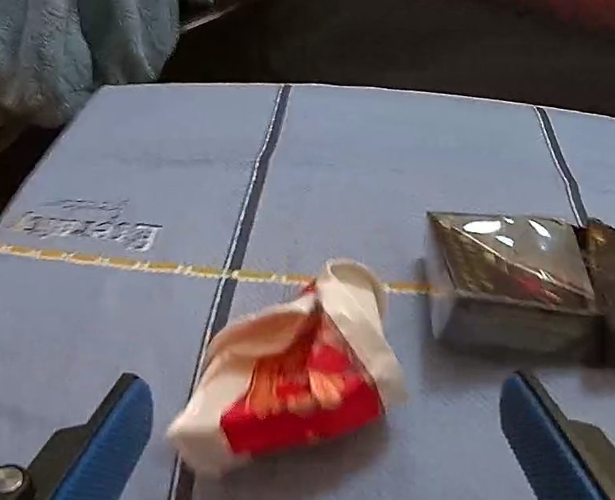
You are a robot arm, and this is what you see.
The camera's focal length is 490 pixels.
- viewer distance to point (246, 307) (m): 0.190
- viewer distance to point (48, 328) (m): 0.184
- viewer distance to point (364, 356) (m): 0.131
- viewer distance to point (150, 350) (m): 0.178
- viewer distance to point (397, 407) (m): 0.160
